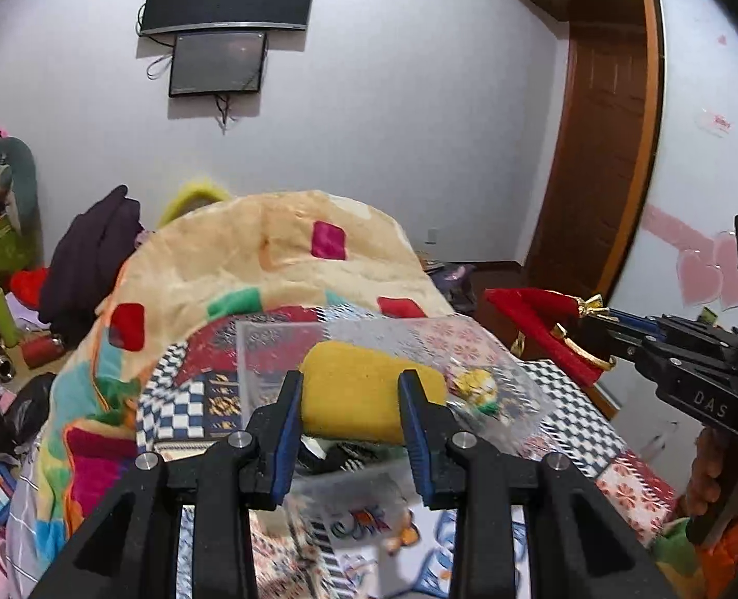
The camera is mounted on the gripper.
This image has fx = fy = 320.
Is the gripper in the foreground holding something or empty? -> The gripper is holding a yellow object between its jaws.
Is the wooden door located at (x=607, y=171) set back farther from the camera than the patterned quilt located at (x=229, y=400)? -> yes
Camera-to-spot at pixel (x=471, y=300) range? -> 1.65 m
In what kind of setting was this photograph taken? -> A cluttered indoor room
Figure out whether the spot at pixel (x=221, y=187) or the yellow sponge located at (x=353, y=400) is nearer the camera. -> the yellow sponge located at (x=353, y=400)
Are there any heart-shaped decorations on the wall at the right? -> Yes, there are pink heart-shaped decorations on the wall at the right.
